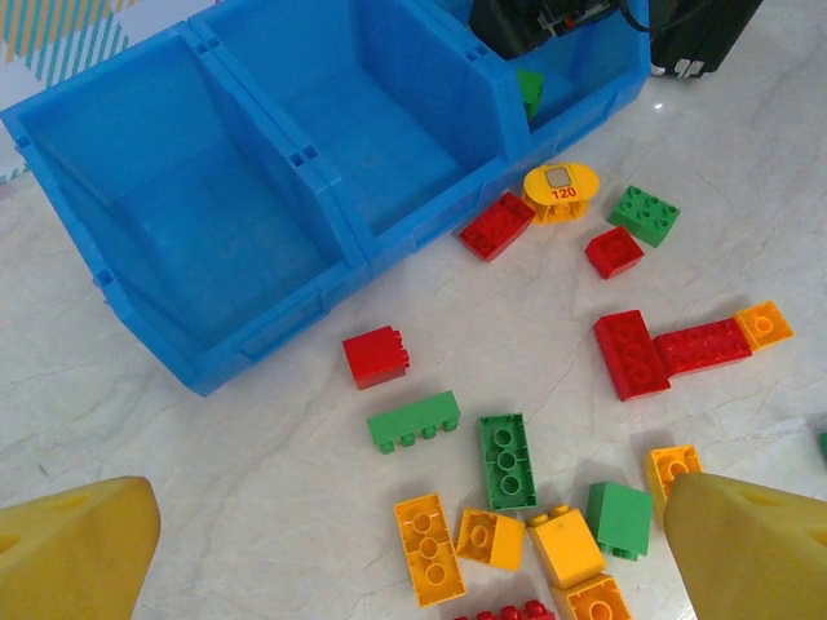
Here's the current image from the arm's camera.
direct distance the yellow brick at x=573, y=558–the green lego at x=641, y=213:
28 centimetres
the yellow brick at x=573, y=558_width:
4 centimetres
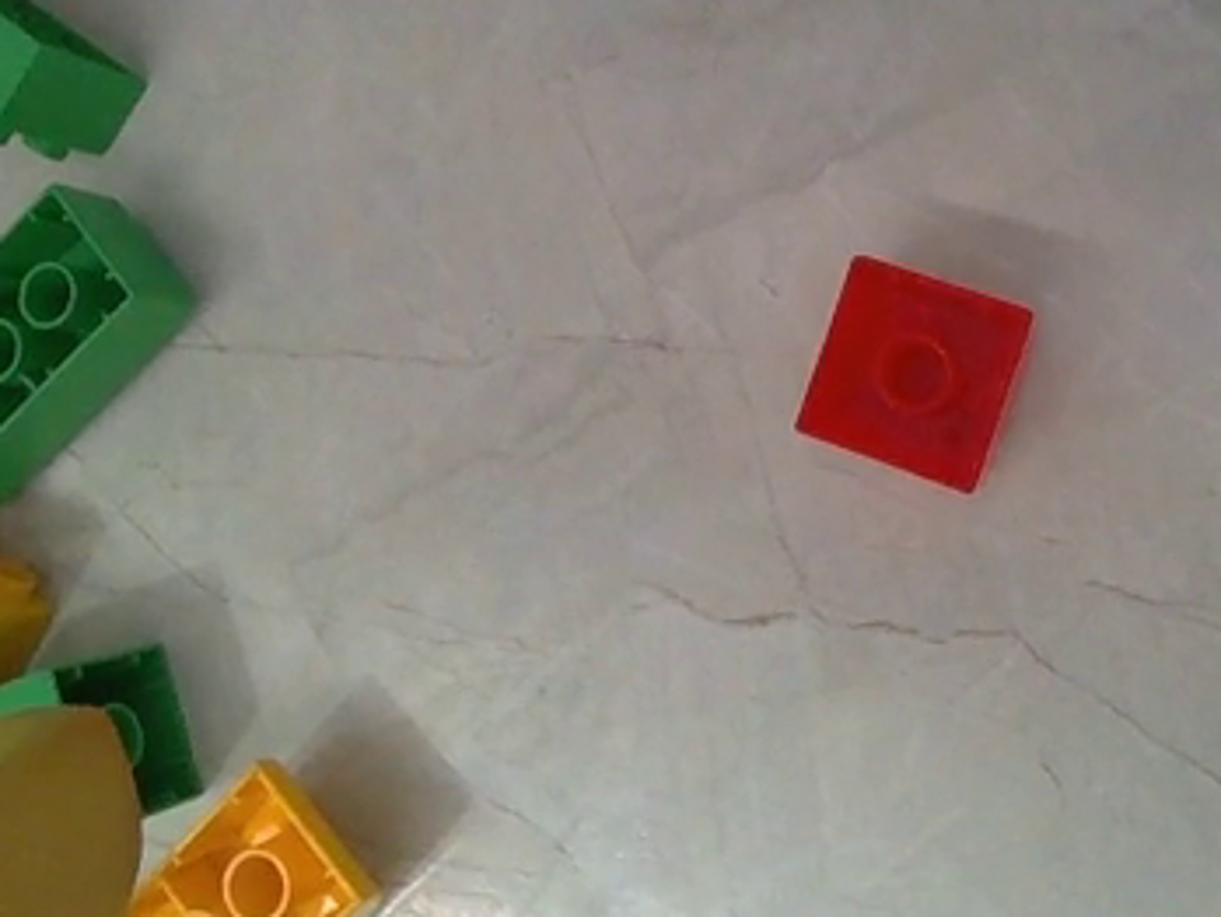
the small red square brick at x=918, y=369_width:
3 centimetres
